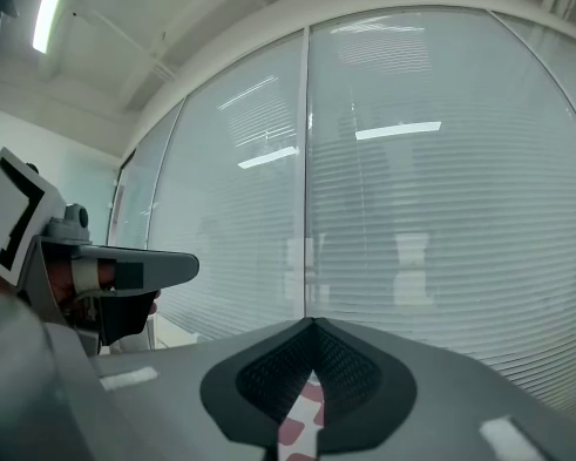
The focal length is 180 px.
Q: Who's closer to the camera, the point at x=404, y=326 or the point at x=329, y=180?
A: The point at x=404, y=326, by the look of it.
Q: Taking depth into account, what's the distance between the point at x=404, y=326 and the point at x=475, y=268?
A: Straight line: 8.4 inches.
Q: Along the viewing direction, how far away is the point at x=346, y=242?
A: It's roughly 16.6 inches from the lens.
Q: How far would I have to move to get from the point at x=418, y=150 to the point at x=346, y=242 in a straight line?
A: About 12.0 inches.
Q: Check whether the distance from the camera to the point at x=475, y=268 is below 4 inches. Yes or no?
A: no
Q: nearer the camera? the point at x=418, y=150 or the point at x=466, y=231
A: The point at x=466, y=231 is closer to the camera.
